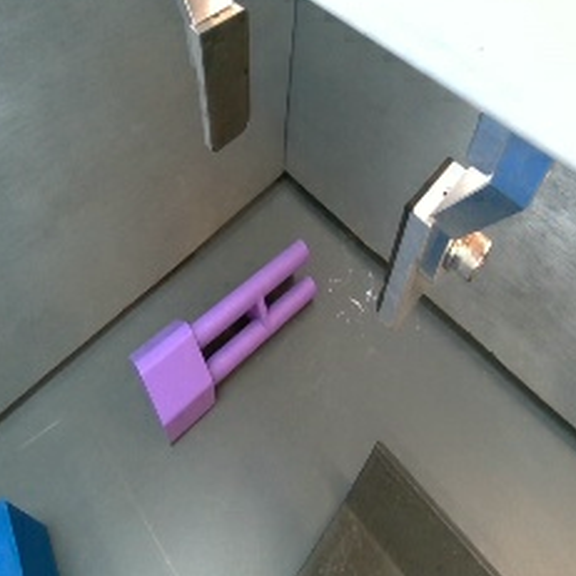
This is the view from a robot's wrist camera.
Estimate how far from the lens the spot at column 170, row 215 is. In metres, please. Approximately 0.344 metres.
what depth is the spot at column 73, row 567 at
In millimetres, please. About 244 millimetres.
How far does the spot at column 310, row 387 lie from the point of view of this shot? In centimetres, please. About 30.8 centimetres.
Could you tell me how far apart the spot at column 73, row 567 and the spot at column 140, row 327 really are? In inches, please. Close to 5.4 inches.
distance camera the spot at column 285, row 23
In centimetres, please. The depth is 40.3 centimetres.
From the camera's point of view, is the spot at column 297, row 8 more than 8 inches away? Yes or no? yes
